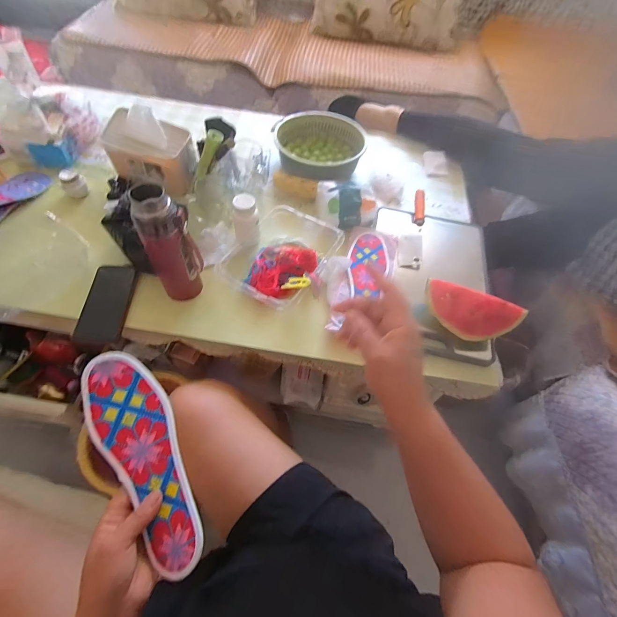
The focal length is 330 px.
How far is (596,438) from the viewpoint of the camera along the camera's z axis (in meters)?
0.641

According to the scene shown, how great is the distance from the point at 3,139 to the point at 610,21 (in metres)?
2.362

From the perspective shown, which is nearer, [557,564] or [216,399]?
[216,399]

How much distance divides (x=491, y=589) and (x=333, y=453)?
0.502 m

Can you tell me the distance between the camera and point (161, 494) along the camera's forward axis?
358mm

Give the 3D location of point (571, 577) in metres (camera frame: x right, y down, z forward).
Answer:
(0.511, 0.523, 0.638)

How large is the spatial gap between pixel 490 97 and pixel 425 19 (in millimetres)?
462

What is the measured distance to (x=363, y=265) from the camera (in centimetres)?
67.1

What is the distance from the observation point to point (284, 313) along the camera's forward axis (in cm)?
60.1

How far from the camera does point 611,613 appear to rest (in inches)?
22.05

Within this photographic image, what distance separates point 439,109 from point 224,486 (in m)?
1.462

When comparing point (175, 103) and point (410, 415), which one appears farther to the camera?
point (175, 103)

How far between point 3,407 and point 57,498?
26.7 cm

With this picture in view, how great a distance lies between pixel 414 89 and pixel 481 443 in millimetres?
1319

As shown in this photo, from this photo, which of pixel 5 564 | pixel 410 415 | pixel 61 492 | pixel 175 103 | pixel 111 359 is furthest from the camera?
pixel 175 103

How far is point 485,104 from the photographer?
1.327 meters

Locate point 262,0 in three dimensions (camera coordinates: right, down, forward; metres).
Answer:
(-0.224, -1.510, 1.615)

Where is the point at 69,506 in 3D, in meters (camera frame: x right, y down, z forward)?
(-0.467, 0.385, 0.641)

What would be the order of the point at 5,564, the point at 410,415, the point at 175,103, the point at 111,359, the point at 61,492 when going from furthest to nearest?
the point at 175,103 > the point at 61,492 > the point at 5,564 > the point at 111,359 > the point at 410,415

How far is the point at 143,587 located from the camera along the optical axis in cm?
33.0

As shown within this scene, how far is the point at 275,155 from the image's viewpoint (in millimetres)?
884

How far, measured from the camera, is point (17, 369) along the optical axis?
0.748 meters

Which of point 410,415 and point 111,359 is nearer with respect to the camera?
point 410,415
